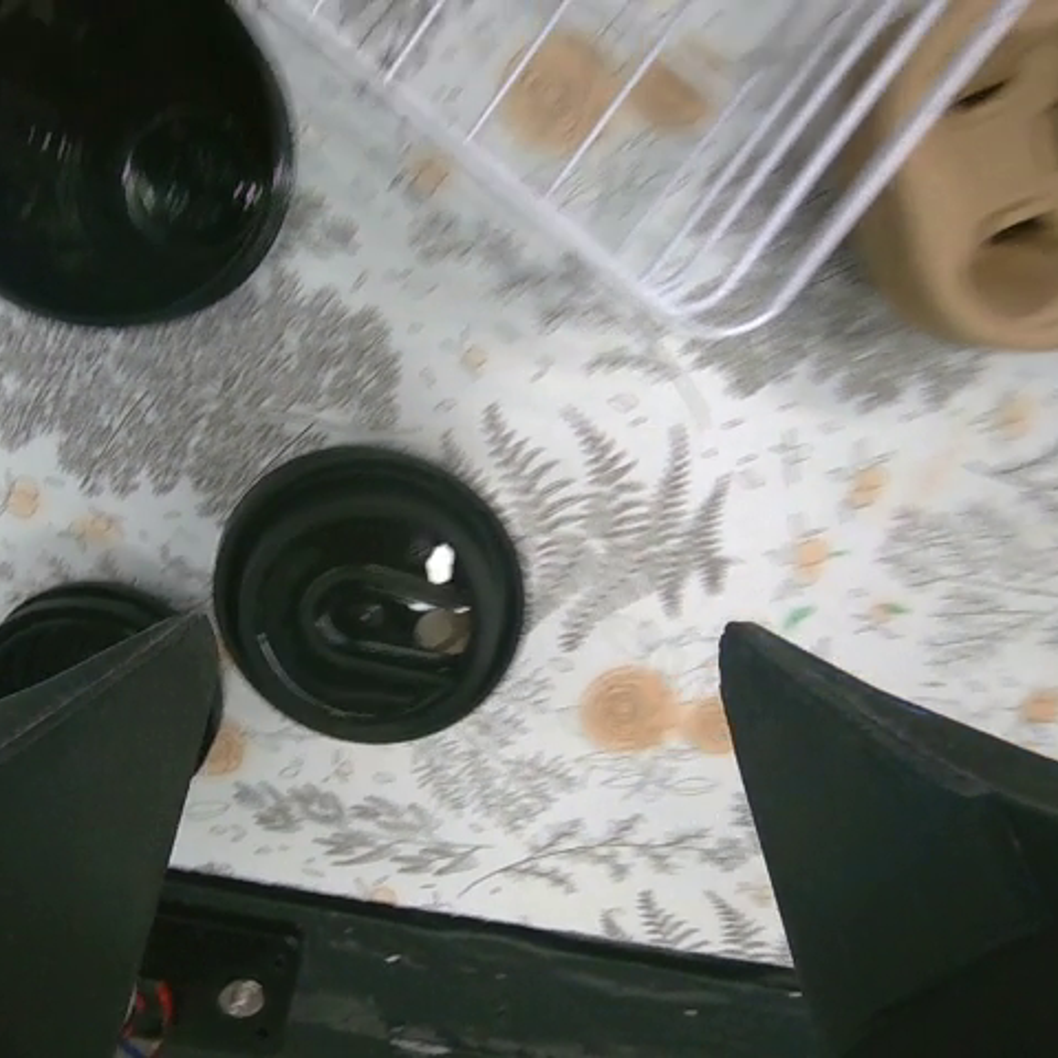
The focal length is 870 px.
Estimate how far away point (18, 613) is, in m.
0.301
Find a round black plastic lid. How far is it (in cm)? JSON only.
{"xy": [369, 578], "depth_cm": 23.2}
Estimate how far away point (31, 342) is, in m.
0.314
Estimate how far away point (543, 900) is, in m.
0.389
